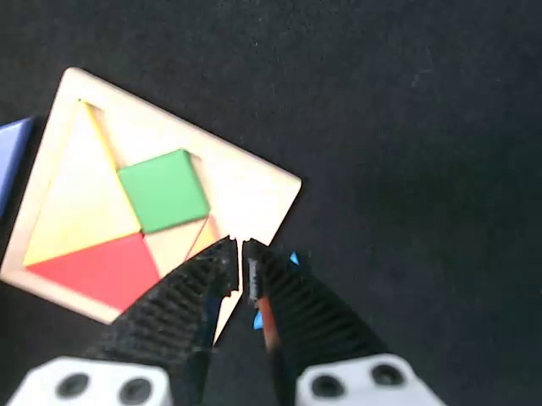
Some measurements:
Hooking the green square and towing it leftward across the picture would take it which way, away from the centre or toward the centre?
Answer: away from the centre
If the blue triangle at (13, 134) were pushed sideways until it fit snugly against the green square, which way would it travel in the photo, left or right?
Answer: right
In a pixel editor, which arrow, right or left, would you hold to drag a marker placed on the red triangle at (112, 272) over to the blue triangle at (13, 134)?
Answer: left
Suppose the picture is drawn on a screen starting at its bottom row. Which shows up first, the yellow triangle at (87, 211) or the blue triangle at (13, 134)?
Answer: the yellow triangle
Which side edge of the image, left or right, would the yellow triangle at (87, 211) reach first if pushed sideways along the shortest route out?
Answer: left
